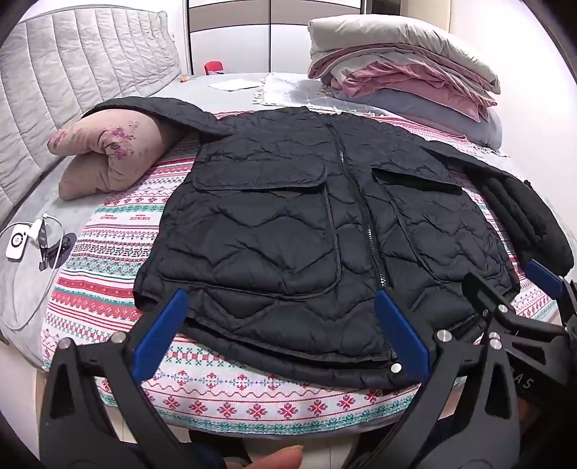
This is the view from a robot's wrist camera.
Can you measure point (239, 232) to point (217, 217), in centimetres? Roughly is fine.
4 cm
need distance point (343, 127) to point (208, 135)
I need it in centimetres. Roughly is fine.
33 cm
What's farther from the viewpoint: point (91, 267) or point (343, 127)?
point (343, 127)
whether point (441, 160) is farther from the viewer than point (92, 277)
yes
In the actual world, point (441, 160) is how far from point (91, 267), in centimetres? Roughly is fine.
73 cm
What's the z-distance of point (239, 232) from the camera, in centimetres? Roughly is fine.
25 cm
